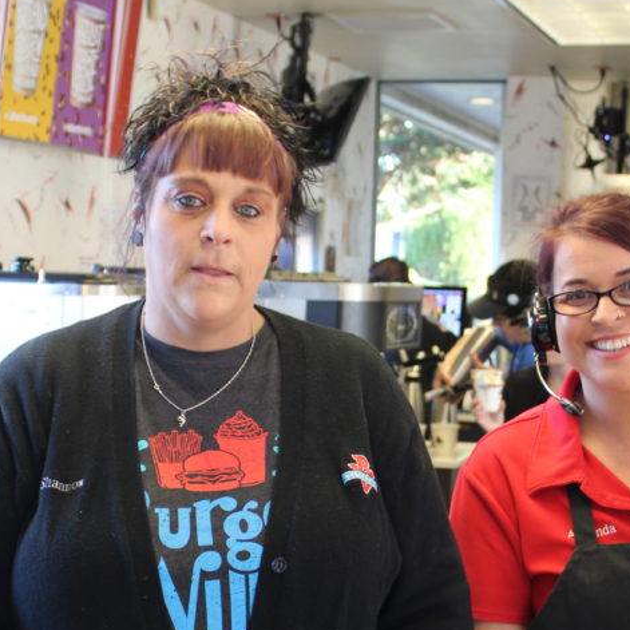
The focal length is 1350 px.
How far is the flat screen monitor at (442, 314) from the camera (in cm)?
825.8
